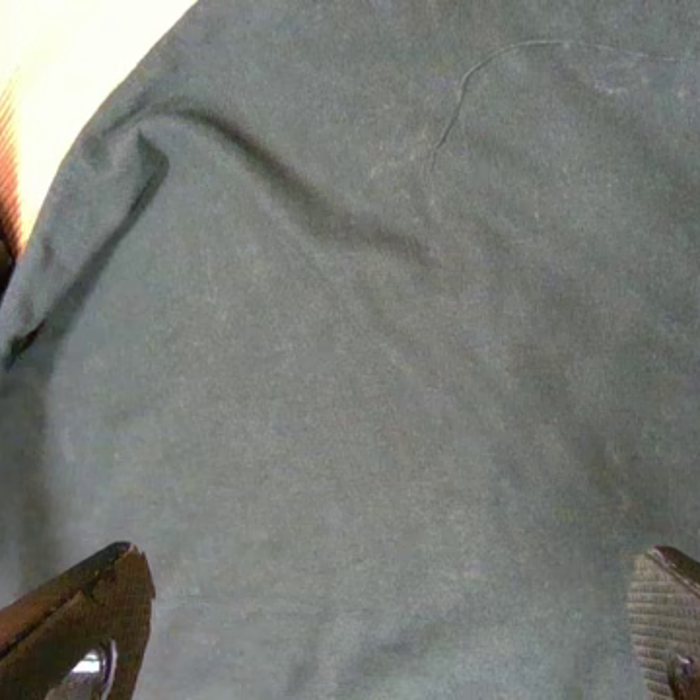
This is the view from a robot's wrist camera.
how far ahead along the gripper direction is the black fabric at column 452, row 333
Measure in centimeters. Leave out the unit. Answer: 11.7
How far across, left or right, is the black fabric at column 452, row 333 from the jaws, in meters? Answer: right 0.020
